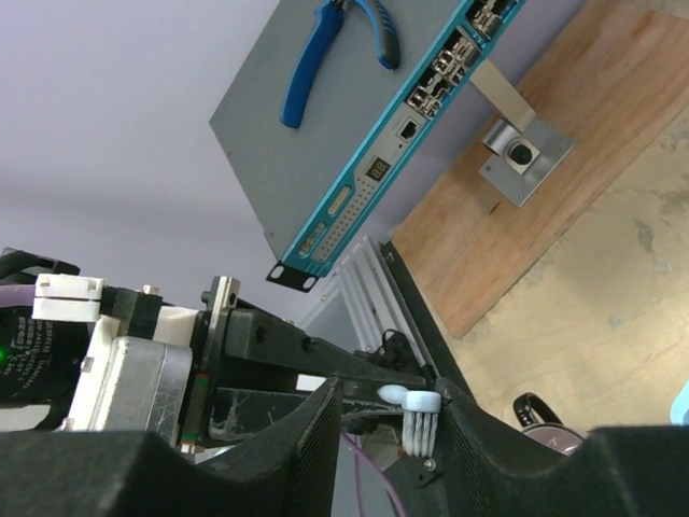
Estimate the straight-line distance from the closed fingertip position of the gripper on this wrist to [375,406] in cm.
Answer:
12.3

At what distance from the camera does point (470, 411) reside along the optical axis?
0.324 ft

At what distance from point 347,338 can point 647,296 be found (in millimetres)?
451

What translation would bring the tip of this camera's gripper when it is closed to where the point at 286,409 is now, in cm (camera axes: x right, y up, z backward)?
(-4.1, -3.5, -8.4)

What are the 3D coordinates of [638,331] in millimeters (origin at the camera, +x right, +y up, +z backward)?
(285, -70, -421)

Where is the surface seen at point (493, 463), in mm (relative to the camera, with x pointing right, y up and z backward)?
(22, -31, -68)

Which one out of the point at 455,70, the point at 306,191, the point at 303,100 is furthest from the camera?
the point at 303,100

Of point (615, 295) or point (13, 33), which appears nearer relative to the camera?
point (615, 295)

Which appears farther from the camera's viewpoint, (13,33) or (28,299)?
(13,33)

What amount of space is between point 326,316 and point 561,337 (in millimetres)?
434

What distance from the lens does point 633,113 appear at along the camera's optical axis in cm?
48.7

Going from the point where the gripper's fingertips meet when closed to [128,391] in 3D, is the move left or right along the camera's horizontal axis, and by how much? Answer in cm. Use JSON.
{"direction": "left", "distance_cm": 8.2}

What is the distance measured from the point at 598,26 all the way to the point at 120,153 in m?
0.627

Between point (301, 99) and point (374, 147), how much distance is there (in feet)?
0.344

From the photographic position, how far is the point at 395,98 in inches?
12.56

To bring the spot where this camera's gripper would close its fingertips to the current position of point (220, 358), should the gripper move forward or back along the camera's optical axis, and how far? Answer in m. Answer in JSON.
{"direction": "forward", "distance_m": 0.067}

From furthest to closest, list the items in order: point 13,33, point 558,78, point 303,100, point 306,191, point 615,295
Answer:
point 558,78
point 13,33
point 615,295
point 303,100
point 306,191

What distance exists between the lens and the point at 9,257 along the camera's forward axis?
303 millimetres

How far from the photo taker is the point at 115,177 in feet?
2.081

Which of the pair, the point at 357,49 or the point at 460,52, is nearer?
the point at 460,52

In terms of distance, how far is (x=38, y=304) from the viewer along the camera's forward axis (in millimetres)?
160

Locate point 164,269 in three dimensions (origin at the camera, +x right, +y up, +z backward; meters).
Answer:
(-0.273, -0.018, -0.748)

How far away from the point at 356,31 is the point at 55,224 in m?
0.500

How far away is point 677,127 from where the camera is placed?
455 mm

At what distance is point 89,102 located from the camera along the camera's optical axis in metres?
0.570

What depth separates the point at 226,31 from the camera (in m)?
0.554

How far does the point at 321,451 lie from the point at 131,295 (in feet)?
0.320
